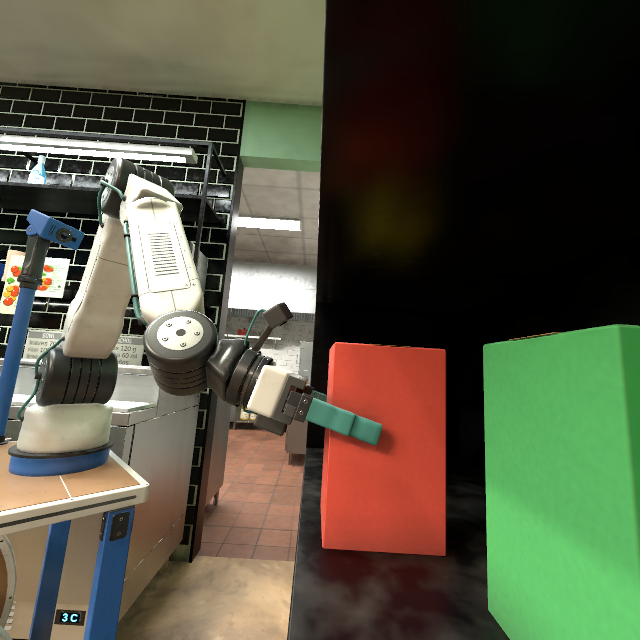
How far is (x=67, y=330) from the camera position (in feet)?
2.154

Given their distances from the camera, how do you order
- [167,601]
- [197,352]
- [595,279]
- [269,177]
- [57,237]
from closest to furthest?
[197,352] → [595,279] → [57,237] → [167,601] → [269,177]

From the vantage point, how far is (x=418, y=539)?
301 millimetres

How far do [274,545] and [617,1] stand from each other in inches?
92.97

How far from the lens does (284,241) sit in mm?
4496

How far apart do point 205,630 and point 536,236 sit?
5.843ft

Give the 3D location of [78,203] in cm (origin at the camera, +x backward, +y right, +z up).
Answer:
(-184.9, -143.2, 69.1)

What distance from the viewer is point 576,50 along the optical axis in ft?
0.490

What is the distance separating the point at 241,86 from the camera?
2.044 m

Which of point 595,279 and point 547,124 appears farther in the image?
point 595,279

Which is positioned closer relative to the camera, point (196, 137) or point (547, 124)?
point (547, 124)

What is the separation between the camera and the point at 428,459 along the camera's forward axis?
31.3 cm

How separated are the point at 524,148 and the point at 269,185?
3.238 meters

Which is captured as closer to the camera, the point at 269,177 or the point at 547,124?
the point at 547,124

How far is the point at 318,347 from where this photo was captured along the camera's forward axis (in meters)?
0.722

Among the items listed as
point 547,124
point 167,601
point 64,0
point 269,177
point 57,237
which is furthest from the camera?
point 269,177

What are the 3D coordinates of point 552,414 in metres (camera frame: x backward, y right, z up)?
(-0.183, 0.136, -0.055)

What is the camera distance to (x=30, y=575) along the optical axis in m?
1.028

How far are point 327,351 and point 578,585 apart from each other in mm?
577

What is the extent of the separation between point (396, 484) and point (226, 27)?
7.563ft

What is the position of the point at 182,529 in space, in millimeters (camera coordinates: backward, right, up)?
(-1675, -738, -1125)

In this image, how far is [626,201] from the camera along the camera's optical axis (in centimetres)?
26.6

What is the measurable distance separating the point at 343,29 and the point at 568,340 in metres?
0.198
